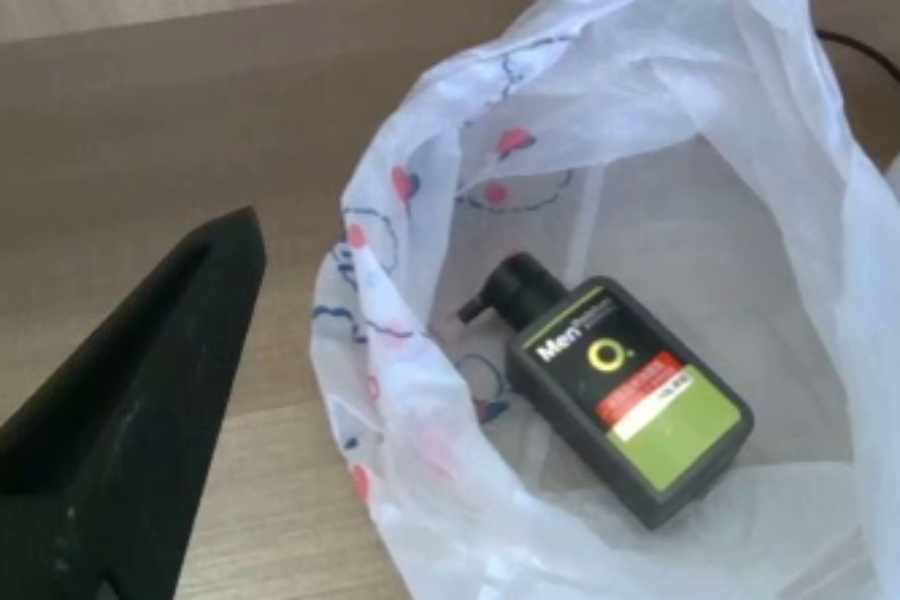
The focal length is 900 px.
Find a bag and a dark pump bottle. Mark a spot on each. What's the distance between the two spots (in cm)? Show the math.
Bag: pixel (620, 144), depth ≈ 46.5 cm
Dark pump bottle: pixel (633, 398), depth ≈ 36.7 cm
Offset across the image ≈ 11.7 cm
Depth offset = 46.5 - 36.7 = 9.8 cm
Straight-line distance = sqrt(offset across the image^2 + depth offset^2) = sqrt(11.7^2 + 9.8^2) = 15.3 cm
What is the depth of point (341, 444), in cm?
36.9
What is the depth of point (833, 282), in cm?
36.3
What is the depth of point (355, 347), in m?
0.378
